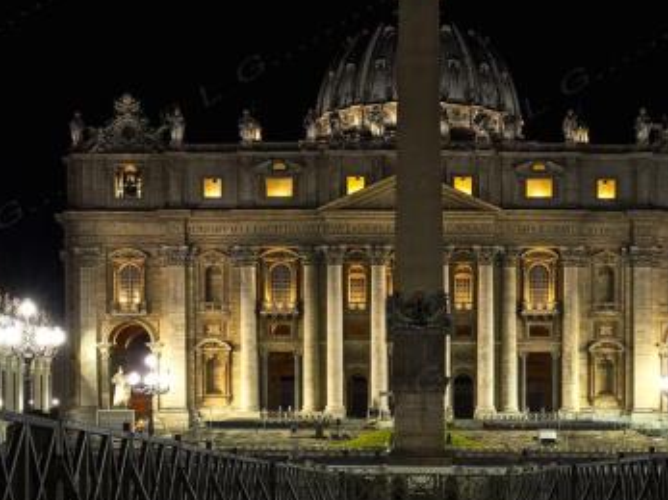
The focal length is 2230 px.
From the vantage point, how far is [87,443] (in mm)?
20590

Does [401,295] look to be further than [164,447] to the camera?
Yes

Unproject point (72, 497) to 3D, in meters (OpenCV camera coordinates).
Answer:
(-2.27, 2.15, 19.54)

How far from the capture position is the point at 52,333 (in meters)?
60.1

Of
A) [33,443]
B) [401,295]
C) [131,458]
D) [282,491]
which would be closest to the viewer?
[33,443]

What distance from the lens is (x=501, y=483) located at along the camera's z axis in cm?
5119

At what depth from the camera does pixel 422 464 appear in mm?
52058

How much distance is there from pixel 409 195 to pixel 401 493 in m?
6.67

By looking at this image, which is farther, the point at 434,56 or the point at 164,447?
the point at 434,56

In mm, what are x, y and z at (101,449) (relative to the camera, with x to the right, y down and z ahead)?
(-2208, 1889, 21312)

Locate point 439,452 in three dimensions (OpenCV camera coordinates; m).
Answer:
(2.50, 4.79, 52.72)

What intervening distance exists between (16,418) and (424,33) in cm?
3287

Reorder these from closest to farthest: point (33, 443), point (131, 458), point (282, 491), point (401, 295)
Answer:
point (33, 443), point (131, 458), point (282, 491), point (401, 295)

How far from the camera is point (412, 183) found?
49385 millimetres

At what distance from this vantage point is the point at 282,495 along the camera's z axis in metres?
37.6

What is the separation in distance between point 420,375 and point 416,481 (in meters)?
2.86

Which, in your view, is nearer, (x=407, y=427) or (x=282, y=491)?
(x=282, y=491)

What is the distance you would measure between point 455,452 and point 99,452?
4327 cm

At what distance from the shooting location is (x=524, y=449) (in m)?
74.6

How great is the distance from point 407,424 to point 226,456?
2245cm

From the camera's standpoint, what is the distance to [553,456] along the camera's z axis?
2610 inches

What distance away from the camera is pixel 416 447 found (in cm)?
5233

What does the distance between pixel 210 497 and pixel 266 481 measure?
20.7 ft
